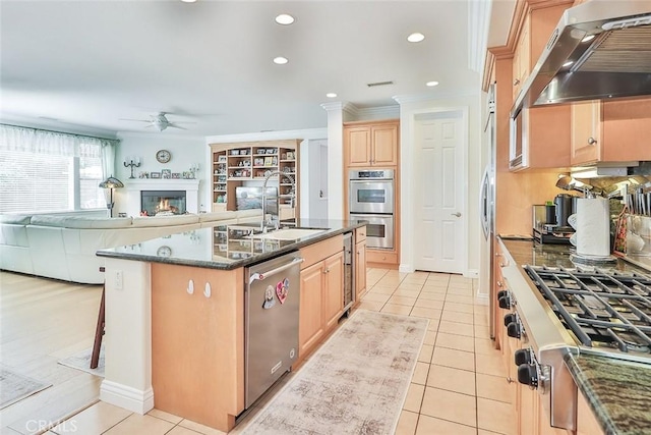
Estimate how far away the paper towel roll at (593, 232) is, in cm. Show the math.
Endpoints: (593, 197), (593, 259)
Actual size ≈ 29.7 cm
Apparent size = 259 - 197 = 62 px
Focal length ≈ 350 px
Distance from the camera = focal length × actual size / apparent size = 350 × 29.7 / 62 = 167.7 cm
